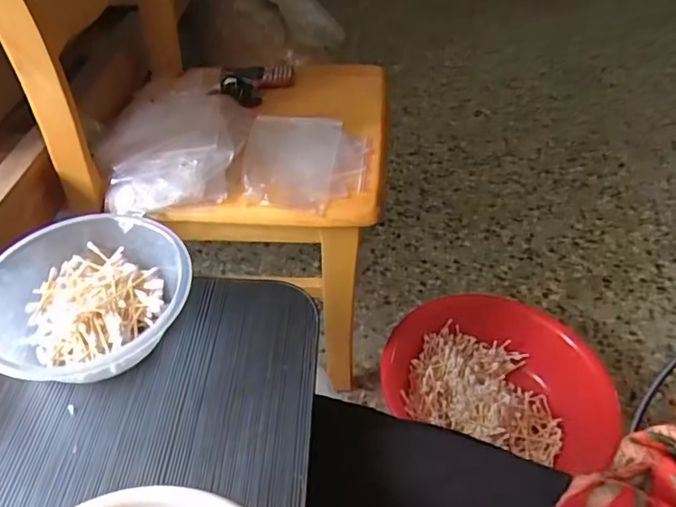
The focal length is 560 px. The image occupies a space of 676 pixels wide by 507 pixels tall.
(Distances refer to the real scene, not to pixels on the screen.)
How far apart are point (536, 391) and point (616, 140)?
86.5 cm

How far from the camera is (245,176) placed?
0.739 m

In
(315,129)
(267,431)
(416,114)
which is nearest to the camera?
(267,431)

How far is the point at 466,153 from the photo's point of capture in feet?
4.843

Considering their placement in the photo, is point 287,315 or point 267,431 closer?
point 267,431

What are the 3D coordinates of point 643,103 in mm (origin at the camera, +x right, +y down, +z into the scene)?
(855, -424, 1625)

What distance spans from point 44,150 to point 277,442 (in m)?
0.476

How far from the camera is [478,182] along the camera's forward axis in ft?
4.606

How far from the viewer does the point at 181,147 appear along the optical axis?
723 mm

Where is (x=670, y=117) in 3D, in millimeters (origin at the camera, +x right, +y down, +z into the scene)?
(905, -375, 1587)

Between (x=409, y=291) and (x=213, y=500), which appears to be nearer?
(x=213, y=500)

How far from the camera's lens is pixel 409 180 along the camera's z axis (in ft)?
4.623

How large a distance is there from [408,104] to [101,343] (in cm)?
137.2

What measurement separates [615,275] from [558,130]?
506 millimetres

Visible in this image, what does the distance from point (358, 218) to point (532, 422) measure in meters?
0.493

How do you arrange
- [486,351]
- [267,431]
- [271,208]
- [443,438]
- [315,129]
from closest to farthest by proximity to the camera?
[267,431], [443,438], [271,208], [315,129], [486,351]

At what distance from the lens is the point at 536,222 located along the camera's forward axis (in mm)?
1303

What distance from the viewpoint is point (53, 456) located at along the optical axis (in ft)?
1.296

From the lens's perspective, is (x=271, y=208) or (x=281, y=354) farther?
(x=271, y=208)

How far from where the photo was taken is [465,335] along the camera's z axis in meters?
1.014

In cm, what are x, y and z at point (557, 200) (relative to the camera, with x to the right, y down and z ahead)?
(51.4, -12.7, 135.8)

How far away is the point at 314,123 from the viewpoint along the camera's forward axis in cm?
78.7

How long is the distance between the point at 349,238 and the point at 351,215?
4.8 centimetres
